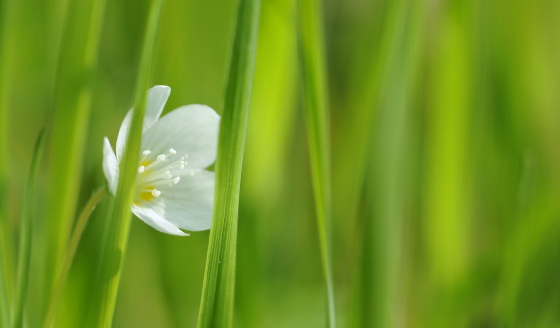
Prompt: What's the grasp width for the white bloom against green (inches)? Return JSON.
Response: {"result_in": 0.8}

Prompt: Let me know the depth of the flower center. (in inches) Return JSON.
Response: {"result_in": 4.8}

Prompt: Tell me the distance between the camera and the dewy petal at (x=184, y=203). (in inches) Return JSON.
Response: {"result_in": 4.5}

